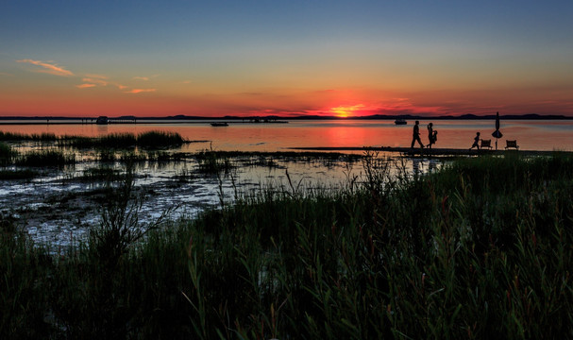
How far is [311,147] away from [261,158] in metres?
12.9

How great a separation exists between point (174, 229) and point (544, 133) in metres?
86.7

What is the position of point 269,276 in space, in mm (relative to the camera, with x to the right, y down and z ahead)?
(-179, 1119, 3785)

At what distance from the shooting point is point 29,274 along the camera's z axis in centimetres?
458

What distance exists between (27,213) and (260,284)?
8759 mm

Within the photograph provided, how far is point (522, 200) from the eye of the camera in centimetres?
591

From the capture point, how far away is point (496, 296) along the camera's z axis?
2.50 meters

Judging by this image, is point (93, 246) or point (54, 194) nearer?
point (93, 246)

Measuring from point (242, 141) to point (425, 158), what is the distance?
31.2 m

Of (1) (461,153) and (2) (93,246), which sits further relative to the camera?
(1) (461,153)

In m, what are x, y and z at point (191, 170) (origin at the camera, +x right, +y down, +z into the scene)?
(-5.45, 0.03, 20.53)

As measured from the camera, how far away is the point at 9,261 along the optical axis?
13.9ft

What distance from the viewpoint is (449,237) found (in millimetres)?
1860

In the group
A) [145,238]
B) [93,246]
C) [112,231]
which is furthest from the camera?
[145,238]

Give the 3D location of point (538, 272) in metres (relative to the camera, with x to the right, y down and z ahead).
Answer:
(1.66, 0.68, 2.37)

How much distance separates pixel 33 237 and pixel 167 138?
1369 inches

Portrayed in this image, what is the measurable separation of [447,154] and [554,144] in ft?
75.7

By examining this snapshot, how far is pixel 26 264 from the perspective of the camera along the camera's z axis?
4445 mm

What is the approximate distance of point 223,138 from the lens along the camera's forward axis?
6081cm

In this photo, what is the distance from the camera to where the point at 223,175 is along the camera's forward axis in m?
18.6

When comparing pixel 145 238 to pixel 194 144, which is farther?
pixel 194 144

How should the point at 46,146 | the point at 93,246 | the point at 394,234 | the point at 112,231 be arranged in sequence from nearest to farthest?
1. the point at 394,234
2. the point at 112,231
3. the point at 93,246
4. the point at 46,146

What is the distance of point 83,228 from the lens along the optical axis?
8.60m
